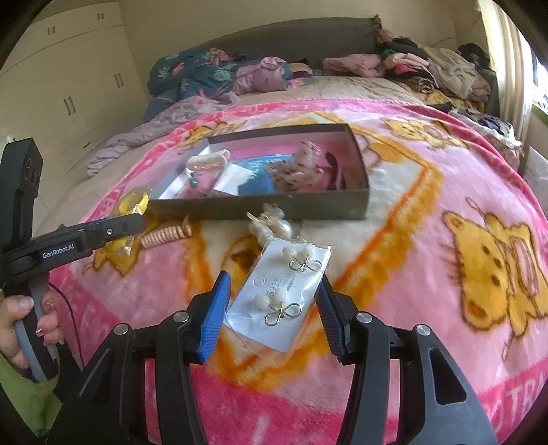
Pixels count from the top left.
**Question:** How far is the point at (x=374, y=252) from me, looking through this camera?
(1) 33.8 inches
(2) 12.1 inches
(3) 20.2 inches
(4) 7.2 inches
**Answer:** 4

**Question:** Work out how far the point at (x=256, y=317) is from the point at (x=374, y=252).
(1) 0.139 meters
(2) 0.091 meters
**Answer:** 1

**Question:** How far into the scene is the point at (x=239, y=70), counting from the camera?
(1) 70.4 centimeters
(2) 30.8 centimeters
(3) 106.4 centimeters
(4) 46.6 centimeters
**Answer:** 3

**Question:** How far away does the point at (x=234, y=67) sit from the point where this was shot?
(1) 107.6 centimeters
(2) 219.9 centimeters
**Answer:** 1

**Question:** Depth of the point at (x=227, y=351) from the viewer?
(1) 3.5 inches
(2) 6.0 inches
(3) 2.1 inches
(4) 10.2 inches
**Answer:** 2

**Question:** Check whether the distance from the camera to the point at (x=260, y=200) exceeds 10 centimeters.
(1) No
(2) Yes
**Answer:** 2

